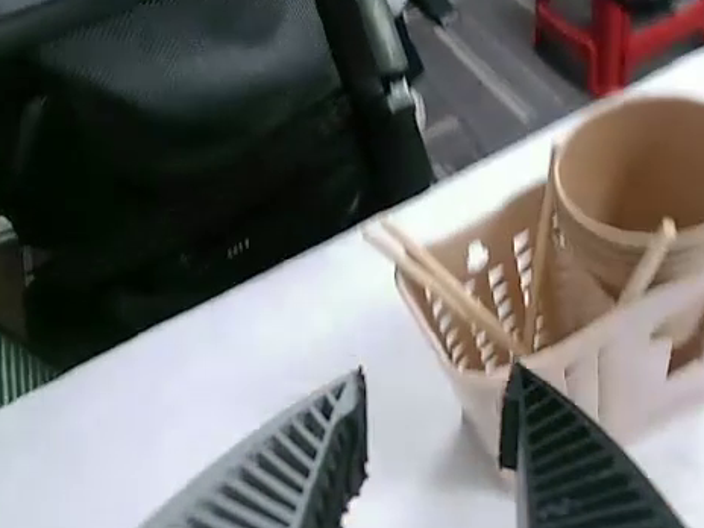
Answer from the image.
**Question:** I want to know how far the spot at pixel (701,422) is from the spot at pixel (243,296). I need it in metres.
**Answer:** 0.298

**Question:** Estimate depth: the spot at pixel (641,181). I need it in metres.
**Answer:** 0.287

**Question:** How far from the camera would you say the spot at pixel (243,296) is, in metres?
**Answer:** 0.489

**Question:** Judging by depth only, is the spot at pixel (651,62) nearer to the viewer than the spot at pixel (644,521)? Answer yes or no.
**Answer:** No.

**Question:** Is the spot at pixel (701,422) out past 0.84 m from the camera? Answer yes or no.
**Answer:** No.

